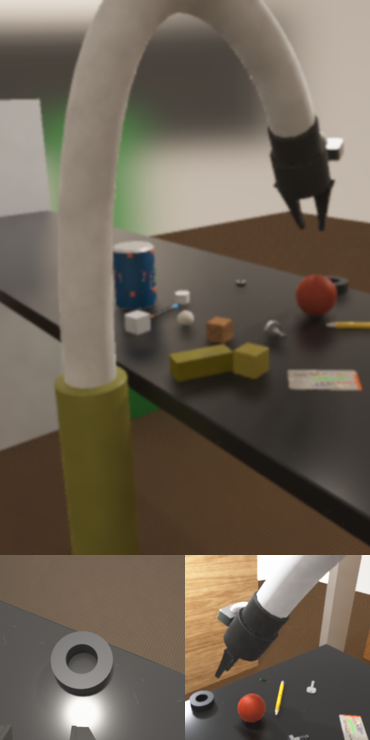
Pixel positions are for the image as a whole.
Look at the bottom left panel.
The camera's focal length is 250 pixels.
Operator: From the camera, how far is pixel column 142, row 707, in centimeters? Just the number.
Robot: 24.9
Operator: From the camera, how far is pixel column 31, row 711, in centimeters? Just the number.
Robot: 24.8
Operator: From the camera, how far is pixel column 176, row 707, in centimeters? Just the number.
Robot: 24.8
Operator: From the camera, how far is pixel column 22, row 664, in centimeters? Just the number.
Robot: 26.9
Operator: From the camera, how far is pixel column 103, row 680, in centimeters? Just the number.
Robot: 24.2
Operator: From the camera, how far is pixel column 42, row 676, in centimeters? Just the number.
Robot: 26.3
